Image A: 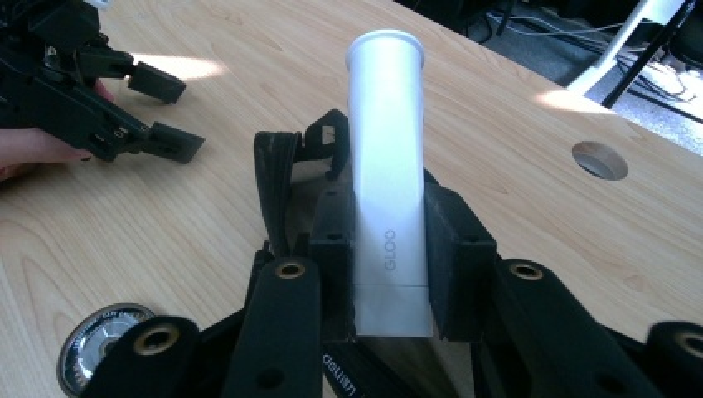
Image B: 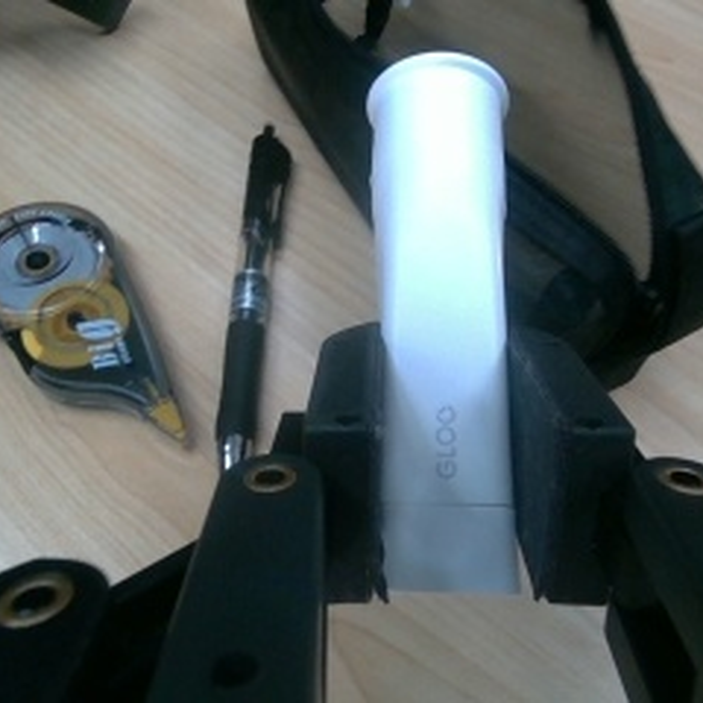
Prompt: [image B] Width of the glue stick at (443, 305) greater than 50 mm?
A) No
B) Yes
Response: A) No

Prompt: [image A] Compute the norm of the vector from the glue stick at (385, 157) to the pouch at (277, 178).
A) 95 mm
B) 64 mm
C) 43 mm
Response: A) 95 mm

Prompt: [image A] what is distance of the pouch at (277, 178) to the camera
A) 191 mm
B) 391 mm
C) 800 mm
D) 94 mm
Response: A) 191 mm

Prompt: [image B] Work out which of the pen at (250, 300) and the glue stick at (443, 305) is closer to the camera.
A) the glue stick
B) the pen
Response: A) the glue stick

